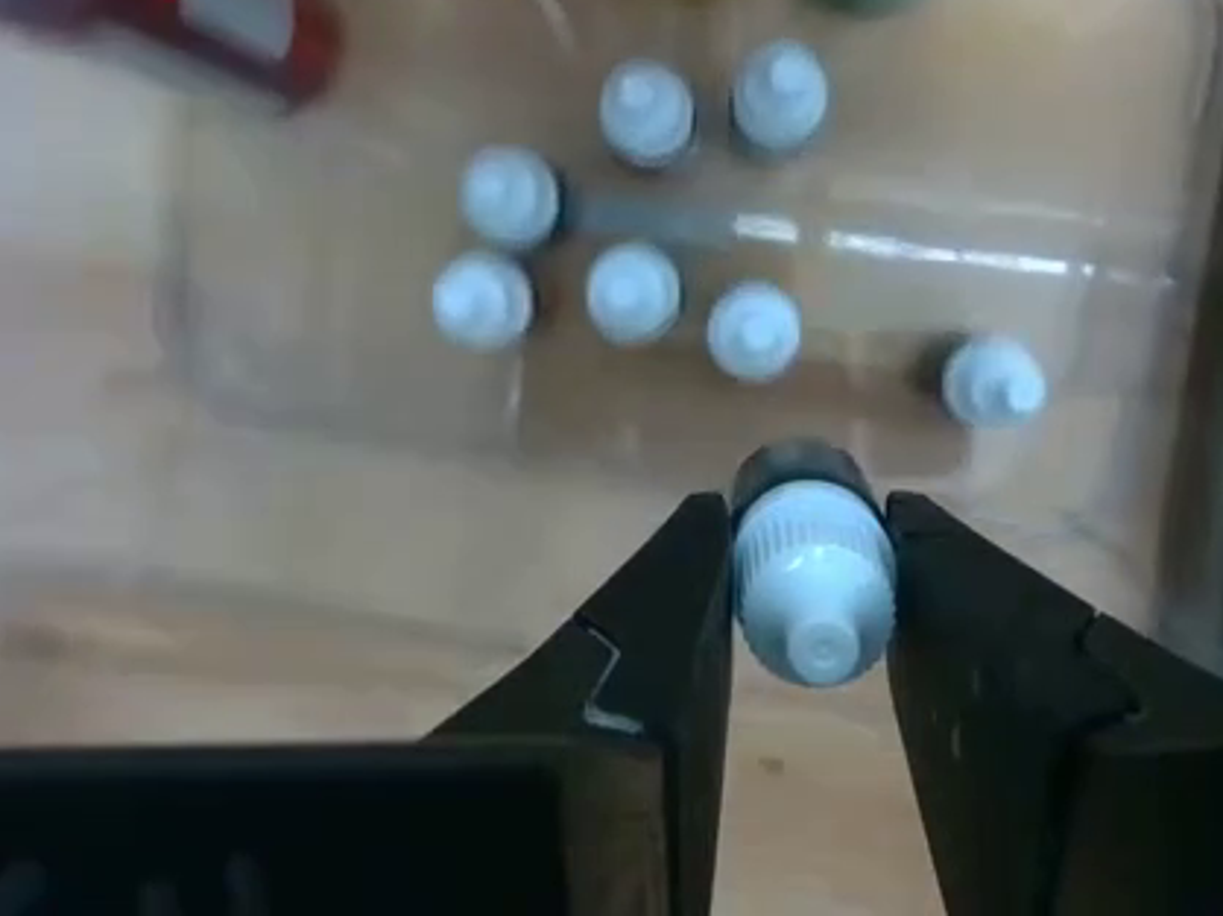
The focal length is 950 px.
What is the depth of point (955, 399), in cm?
18.9
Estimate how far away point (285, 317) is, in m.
0.217
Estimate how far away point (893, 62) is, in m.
0.215
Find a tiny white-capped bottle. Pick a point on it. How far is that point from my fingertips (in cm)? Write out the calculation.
Where the fingertips would meet: at (824, 550), depth: about 10.9 cm
Tiny white-capped bottle: at (650, 115), depth: about 16.7 cm
Forward = object depth - fingertip depth = 16.7 - 10.9 = 5.8 cm
Right of the fingertips: about -2.5 cm
Down from the fingertips: about -6.6 cm
Straight-line distance = sqrt(forward^2 + right^2 + down^2) = sqrt(5.8^2 + (-2.5)^2 + (-6.6)^2) = 9.1 cm
